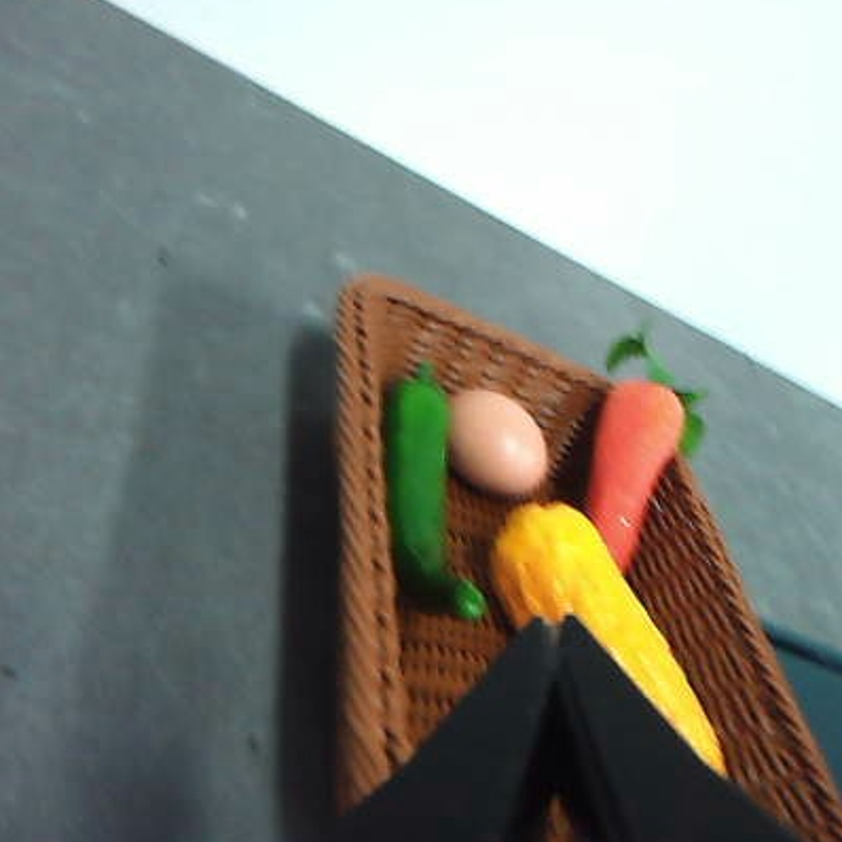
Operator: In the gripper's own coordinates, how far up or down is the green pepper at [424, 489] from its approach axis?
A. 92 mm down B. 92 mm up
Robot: A
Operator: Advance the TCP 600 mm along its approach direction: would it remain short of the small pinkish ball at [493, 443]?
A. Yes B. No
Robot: B
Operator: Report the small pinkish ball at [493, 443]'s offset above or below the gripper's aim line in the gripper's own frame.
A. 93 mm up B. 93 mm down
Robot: B
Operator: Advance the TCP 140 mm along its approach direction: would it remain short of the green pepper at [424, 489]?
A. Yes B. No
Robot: A
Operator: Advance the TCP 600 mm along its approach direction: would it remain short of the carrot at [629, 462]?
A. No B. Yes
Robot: A
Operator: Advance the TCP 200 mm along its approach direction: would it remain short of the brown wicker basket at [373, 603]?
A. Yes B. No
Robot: B
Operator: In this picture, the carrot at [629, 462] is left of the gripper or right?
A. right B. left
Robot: A
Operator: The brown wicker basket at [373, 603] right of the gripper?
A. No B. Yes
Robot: A
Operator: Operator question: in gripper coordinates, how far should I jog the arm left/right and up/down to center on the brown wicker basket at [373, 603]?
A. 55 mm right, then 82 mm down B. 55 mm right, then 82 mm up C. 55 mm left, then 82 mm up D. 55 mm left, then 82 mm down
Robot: D
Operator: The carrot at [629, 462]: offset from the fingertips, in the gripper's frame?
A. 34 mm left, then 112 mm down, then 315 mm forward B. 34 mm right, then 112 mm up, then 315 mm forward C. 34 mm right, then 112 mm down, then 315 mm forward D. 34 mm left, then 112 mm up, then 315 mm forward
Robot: C
